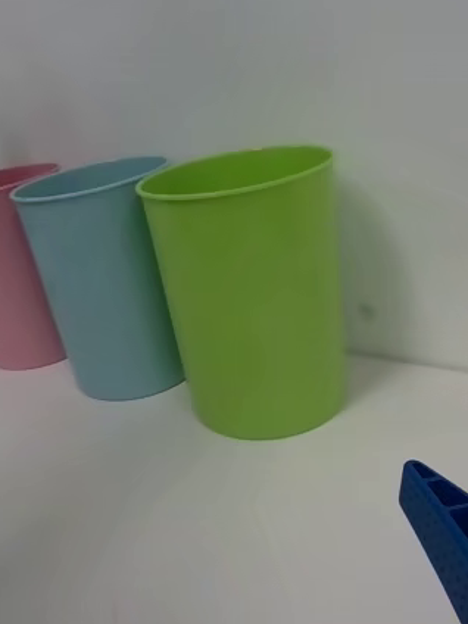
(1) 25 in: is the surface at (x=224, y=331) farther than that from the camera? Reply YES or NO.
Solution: NO
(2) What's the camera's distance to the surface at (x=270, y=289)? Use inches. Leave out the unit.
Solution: 17.7
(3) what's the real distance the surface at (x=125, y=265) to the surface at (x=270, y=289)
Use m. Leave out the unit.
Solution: 0.159
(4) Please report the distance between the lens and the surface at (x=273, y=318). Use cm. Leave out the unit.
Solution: 46.2
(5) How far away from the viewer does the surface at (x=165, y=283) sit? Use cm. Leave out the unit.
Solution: 50.4
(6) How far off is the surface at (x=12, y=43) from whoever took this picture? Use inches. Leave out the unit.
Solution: 27.3
